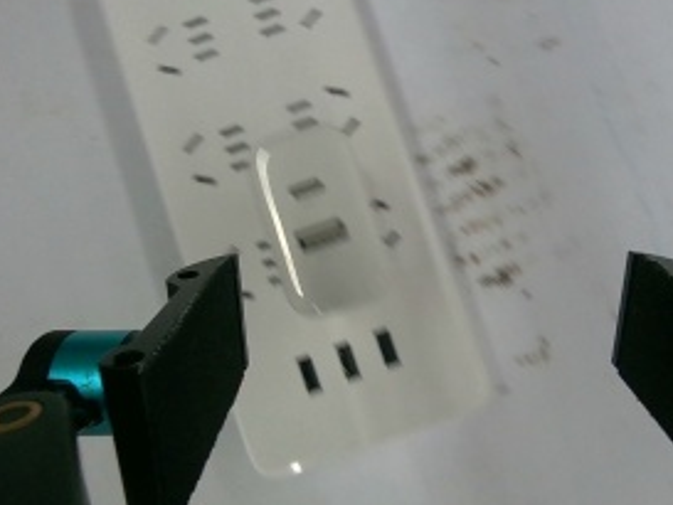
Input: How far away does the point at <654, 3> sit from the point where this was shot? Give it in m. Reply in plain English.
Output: The point at <654, 3> is at a depth of 0.206 meters.
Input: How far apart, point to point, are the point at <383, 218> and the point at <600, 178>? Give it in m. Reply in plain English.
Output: The segment joining the point at <383, 218> and the point at <600, 178> has a length of 0.091 meters.
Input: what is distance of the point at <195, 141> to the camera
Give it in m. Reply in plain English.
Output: The depth of the point at <195, 141> is 0.193 meters.
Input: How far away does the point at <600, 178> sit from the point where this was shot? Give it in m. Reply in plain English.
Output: The camera is separated from the point at <600, 178> by 0.203 meters.
